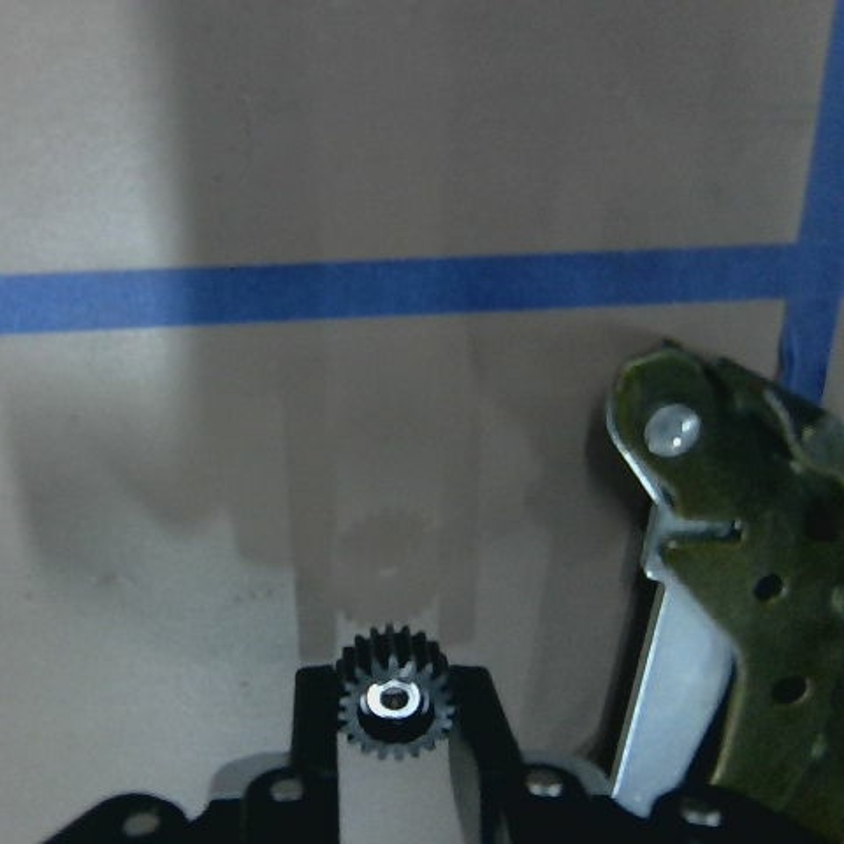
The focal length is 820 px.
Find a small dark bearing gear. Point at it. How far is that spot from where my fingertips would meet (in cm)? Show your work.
Where the fingertips would meet: pixel (391, 717), depth ≈ 16.0 cm
Small dark bearing gear: pixel (396, 704), depth ≈ 14.5 cm
Forward = object depth − fingertip depth = 14.5 − 16.0 = -1.5 cm
Right of the fingertips ≈ 0.0 cm
Down from the fingertips ≈ -0.8 cm
Total distance = √(forward² + right² + down²) = √((-1.5)² + 0.0² + (-0.8)²) = 1.7 cm
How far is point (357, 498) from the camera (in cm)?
15.1
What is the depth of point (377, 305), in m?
0.138
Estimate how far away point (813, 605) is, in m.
0.148
